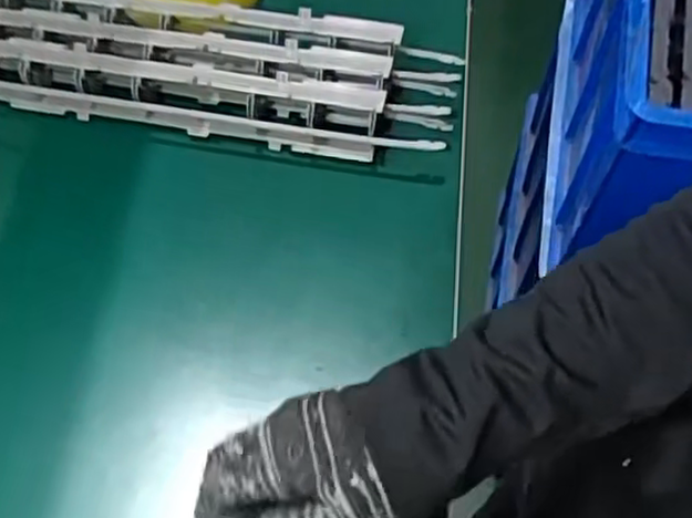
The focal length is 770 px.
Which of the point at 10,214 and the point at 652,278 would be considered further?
the point at 10,214

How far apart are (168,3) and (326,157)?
17.9 centimetres

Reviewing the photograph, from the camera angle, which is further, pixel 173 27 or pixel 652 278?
pixel 173 27

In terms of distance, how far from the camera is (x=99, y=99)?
60.4 centimetres

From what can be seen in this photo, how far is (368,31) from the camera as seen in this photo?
0.612 metres

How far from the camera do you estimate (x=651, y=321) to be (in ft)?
1.234

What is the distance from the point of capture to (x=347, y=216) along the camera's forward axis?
1.992 feet

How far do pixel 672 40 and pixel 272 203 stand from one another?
56.2 centimetres

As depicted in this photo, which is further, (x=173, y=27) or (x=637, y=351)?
(x=173, y=27)

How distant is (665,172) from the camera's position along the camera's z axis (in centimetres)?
66.4

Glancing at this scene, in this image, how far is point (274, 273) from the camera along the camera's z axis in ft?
1.937

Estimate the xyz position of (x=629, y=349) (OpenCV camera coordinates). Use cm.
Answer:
(13.5, 4.4, 38.0)

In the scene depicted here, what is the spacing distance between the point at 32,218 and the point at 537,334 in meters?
0.415

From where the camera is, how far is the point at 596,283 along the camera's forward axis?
1.276ft

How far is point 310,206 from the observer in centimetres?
60.9

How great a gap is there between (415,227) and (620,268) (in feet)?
0.737

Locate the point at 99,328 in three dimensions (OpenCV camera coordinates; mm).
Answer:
(-187, 52, 571)

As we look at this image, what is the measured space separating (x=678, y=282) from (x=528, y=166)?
0.816m

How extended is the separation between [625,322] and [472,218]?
1.161 meters

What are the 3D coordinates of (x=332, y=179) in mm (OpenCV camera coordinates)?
(-11, -61, 614)

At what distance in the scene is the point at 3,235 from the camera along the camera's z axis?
59.4 cm
